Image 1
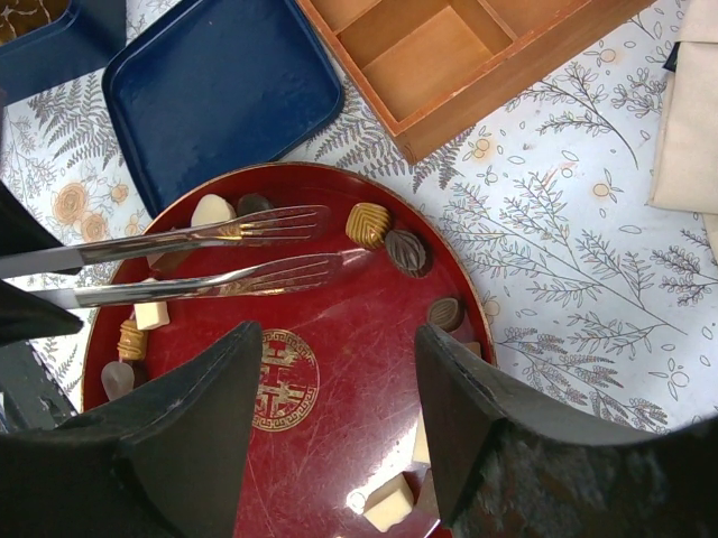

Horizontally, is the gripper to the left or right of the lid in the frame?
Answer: Right.
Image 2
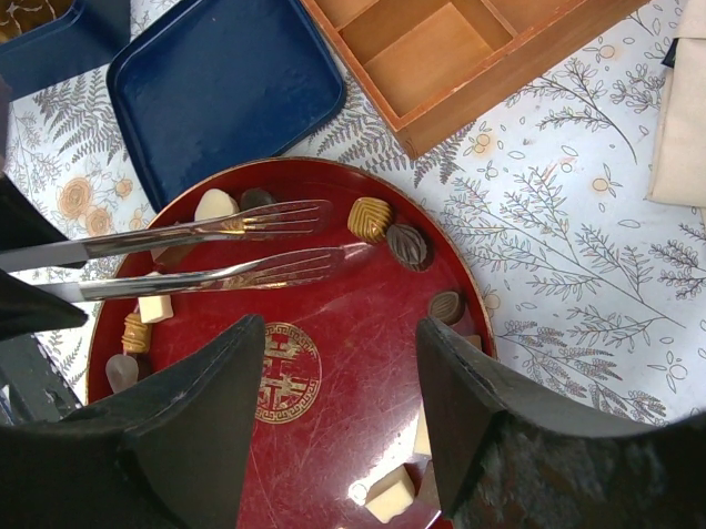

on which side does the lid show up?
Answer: Left.
